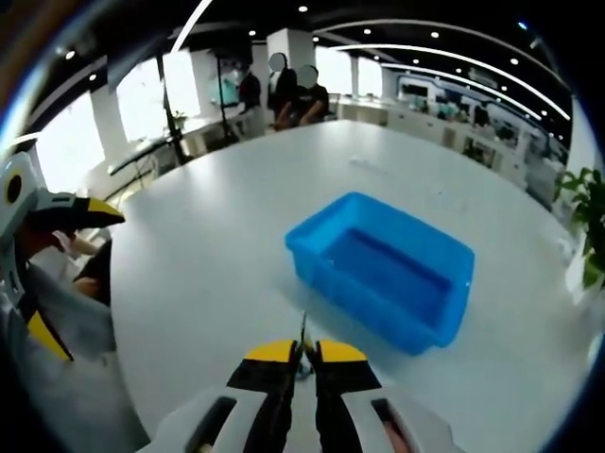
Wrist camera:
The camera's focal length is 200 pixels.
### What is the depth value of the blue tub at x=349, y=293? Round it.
16cm

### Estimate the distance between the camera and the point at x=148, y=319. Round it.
17cm

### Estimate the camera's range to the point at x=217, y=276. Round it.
22cm

